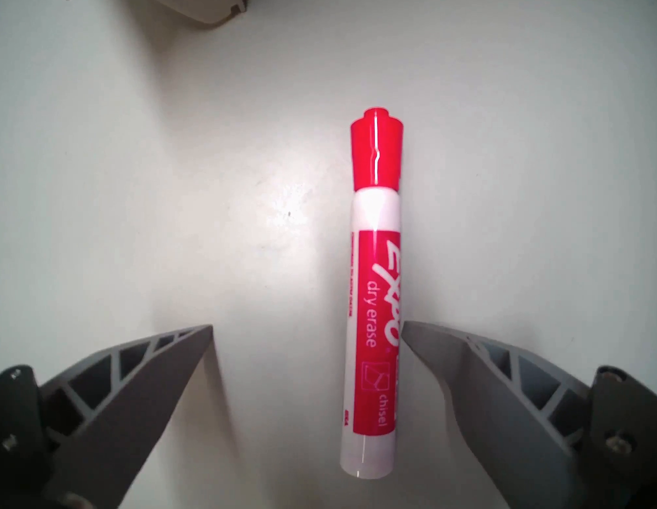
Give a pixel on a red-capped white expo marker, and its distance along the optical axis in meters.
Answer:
(375,299), 0.097 meters

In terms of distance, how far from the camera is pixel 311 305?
0.116 metres

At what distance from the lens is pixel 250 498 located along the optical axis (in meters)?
0.115

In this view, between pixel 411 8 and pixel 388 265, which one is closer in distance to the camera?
pixel 388 265

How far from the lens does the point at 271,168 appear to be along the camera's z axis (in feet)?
0.389

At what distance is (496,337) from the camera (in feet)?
0.370

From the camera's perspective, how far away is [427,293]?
114mm

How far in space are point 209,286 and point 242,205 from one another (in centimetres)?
3.3

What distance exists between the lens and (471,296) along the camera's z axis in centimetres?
11.4

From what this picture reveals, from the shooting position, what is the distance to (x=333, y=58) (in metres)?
0.119

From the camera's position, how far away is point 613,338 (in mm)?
110

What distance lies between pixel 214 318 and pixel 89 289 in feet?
0.188

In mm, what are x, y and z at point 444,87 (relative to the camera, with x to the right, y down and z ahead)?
(45, -64, 116)

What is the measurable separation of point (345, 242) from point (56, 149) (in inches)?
5.40

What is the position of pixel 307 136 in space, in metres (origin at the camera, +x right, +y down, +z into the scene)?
(-0.008, -0.045, 0.118)

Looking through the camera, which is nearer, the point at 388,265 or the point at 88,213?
the point at 388,265

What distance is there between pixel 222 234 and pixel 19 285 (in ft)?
0.348
